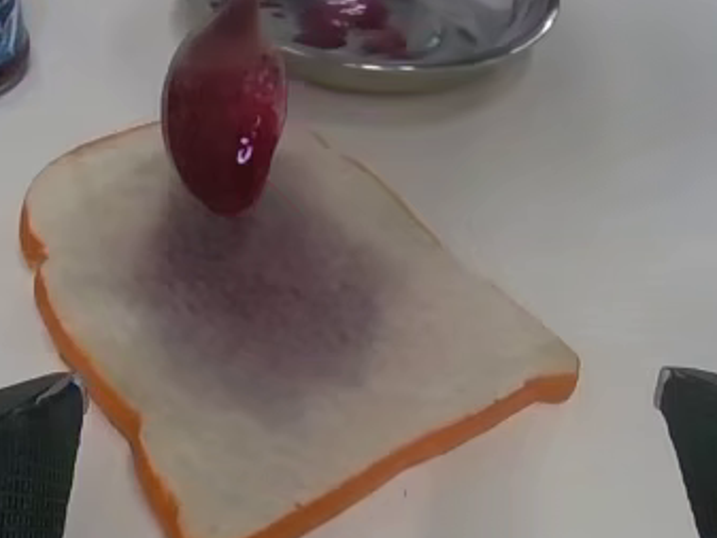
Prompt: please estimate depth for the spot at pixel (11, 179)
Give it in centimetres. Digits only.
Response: 24.4

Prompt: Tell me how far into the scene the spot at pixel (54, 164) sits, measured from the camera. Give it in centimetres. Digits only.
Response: 23.8

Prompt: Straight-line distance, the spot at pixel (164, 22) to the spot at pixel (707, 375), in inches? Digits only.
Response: 10.6

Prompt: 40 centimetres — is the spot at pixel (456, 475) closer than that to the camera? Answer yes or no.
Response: yes

